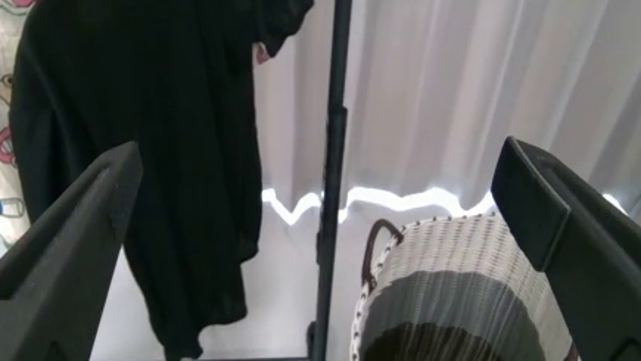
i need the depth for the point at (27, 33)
About 427 mm
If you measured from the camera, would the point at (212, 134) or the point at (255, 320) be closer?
The point at (212, 134)
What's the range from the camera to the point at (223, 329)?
About 1219 mm
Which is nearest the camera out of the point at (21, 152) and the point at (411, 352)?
The point at (21, 152)
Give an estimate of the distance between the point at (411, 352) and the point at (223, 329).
About 470 mm
